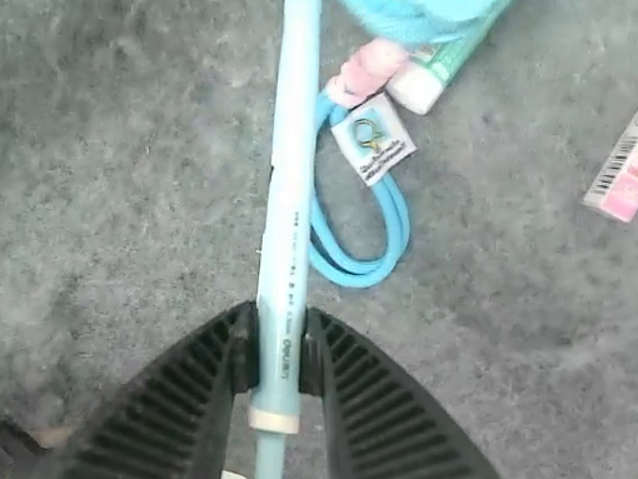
[INFO] the small white tag @ 372,144 camera range (inches): 9.1
[INFO] the point at 158,70 camera range (inches): 8.8
[INFO] the point at 581,103 camera range (inches): 9.7
[INFO] the point at 103,24 camera range (inches): 8.6
[INFO] the point at 202,125 camera range (inches): 9.0
